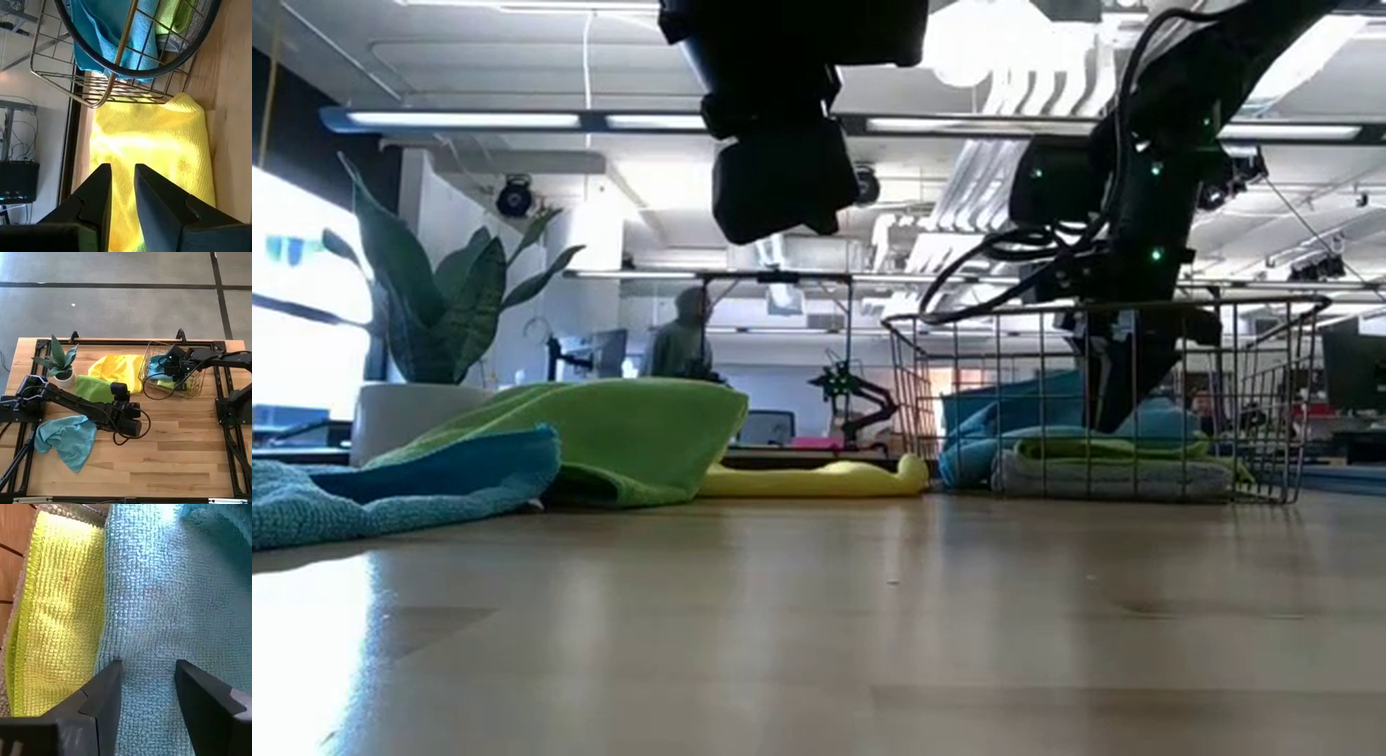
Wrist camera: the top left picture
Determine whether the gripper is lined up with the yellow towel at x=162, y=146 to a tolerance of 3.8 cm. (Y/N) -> N
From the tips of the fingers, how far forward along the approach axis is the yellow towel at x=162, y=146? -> about 16.6 cm
